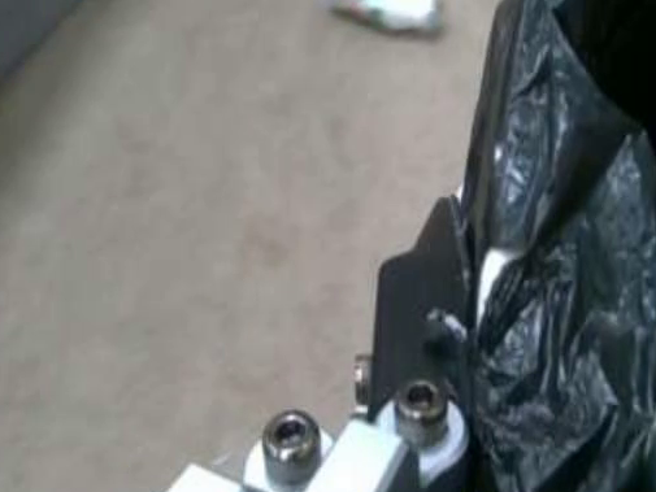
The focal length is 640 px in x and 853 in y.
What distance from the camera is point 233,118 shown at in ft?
2.263

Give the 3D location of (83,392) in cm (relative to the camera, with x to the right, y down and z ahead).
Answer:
(-19.8, 9.0, 54.2)

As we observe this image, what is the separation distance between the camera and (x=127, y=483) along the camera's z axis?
491 millimetres

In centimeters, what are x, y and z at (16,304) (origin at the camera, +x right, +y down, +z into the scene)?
(-28.2, 4.0, 60.9)

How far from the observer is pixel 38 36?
0.832m

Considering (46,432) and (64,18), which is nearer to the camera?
(46,432)

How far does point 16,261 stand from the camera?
2.100 ft

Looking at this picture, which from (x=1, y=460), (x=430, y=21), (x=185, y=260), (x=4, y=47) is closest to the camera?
(x=1, y=460)

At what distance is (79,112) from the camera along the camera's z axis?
0.749 m

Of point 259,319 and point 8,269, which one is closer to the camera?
point 259,319

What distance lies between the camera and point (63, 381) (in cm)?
55.2

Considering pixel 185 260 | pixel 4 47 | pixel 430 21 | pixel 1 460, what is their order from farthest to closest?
pixel 4 47 > pixel 430 21 > pixel 185 260 > pixel 1 460

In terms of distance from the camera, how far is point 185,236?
612mm

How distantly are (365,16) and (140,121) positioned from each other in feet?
0.864

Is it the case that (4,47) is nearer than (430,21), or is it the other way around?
(430,21)

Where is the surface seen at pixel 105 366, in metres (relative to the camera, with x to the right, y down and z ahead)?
(-0.184, 0.076, 0.551)

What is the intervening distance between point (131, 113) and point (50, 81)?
13.3 cm

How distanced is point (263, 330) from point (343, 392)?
84mm

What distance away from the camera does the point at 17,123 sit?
75.8 centimetres

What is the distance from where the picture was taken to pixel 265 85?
2.325ft

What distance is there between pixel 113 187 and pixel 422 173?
12.35 inches

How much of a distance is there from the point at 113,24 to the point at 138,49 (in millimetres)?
66

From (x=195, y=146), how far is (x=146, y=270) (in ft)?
0.415
